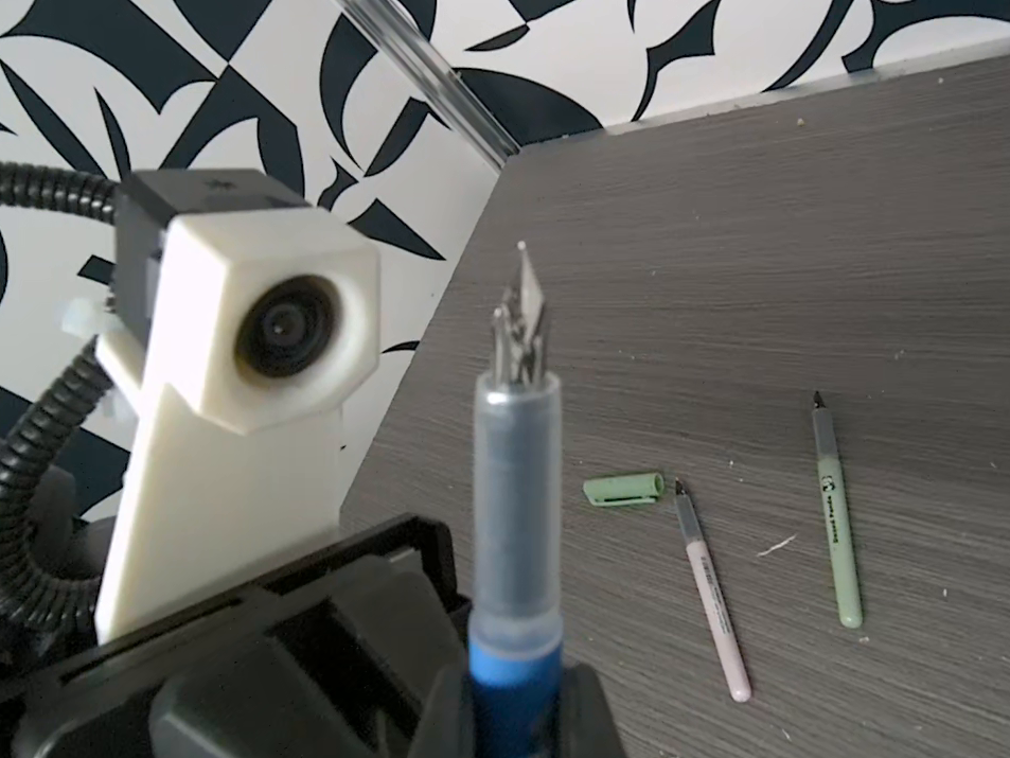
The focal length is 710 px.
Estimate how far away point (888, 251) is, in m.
0.45
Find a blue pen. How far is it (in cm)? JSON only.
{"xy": [514, 533], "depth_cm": 8.3}
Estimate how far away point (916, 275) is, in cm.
42.6
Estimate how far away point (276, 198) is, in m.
0.14
